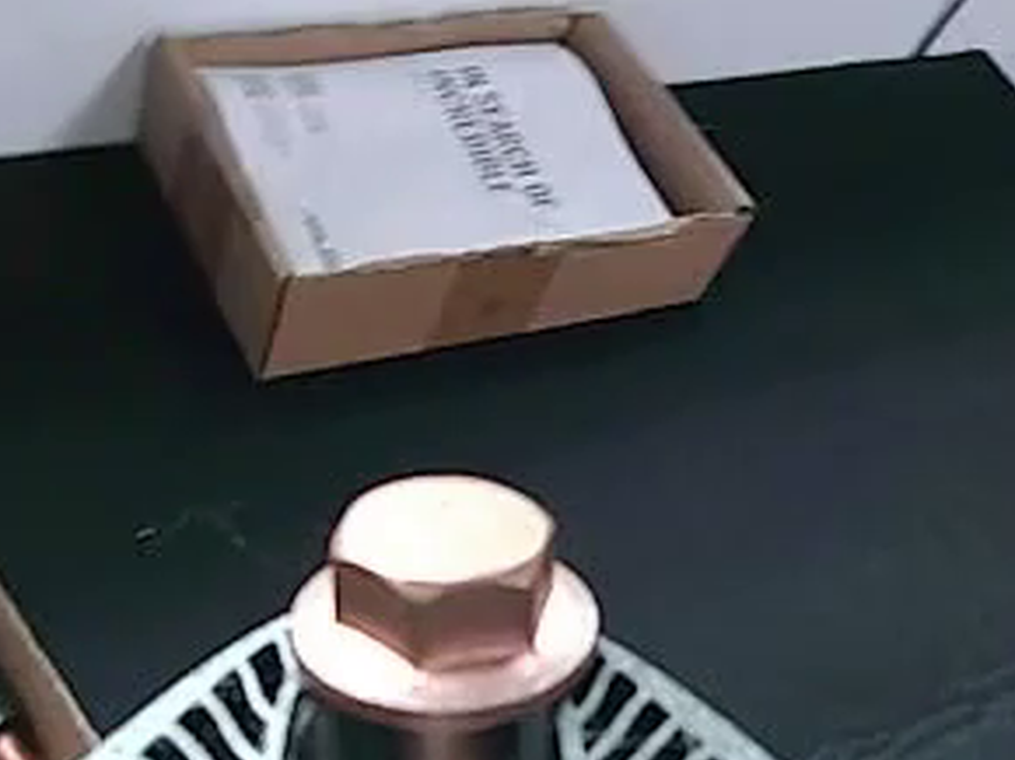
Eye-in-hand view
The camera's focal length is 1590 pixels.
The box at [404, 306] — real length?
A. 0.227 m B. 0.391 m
A. 0.227 m
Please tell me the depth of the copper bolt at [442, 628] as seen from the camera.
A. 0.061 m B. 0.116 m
B. 0.116 m
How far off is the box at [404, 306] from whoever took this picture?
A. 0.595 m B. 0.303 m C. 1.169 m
A. 0.595 m
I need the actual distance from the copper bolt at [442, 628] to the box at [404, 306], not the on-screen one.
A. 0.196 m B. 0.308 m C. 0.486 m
C. 0.486 m
